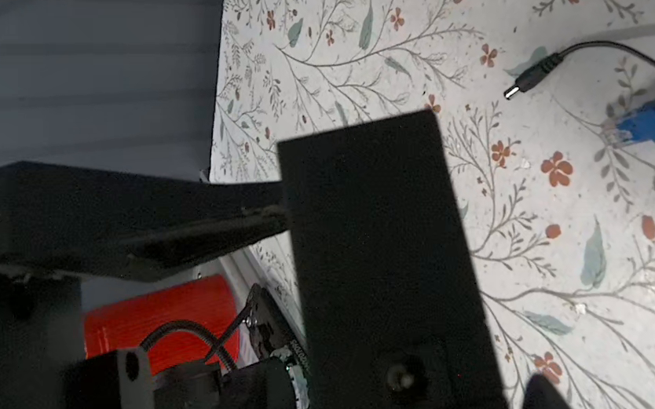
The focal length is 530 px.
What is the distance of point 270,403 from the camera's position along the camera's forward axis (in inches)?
19.86

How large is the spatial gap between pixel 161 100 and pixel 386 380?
637 millimetres

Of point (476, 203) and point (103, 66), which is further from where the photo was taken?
point (103, 66)

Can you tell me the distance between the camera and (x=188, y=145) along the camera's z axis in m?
0.714

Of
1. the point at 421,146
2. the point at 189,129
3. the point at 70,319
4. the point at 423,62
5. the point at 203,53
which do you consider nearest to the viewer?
the point at 421,146

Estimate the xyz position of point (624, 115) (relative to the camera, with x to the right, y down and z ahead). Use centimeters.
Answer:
(12.8, -3.6, 21.2)

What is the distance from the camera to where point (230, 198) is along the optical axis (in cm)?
12.9

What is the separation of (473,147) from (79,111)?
495 millimetres

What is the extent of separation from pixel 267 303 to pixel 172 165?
0.245 m

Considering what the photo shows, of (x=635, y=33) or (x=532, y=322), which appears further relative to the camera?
(x=532, y=322)

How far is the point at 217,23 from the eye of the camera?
64.2cm

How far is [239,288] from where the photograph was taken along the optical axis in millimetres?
659

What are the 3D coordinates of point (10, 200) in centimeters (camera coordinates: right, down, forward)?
(-6.5, -0.2, 12.0)

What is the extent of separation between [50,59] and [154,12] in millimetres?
113

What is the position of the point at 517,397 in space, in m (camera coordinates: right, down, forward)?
(0.104, 0.095, 0.298)

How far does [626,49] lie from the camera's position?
198 millimetres

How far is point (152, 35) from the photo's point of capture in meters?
0.615

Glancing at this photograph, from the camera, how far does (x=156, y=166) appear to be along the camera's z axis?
70.9cm

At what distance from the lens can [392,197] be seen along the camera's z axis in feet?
0.277

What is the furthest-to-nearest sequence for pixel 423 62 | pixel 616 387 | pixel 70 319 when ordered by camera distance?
pixel 423 62
pixel 616 387
pixel 70 319

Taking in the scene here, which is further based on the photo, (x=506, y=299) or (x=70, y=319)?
(x=506, y=299)

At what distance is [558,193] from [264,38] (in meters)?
0.349
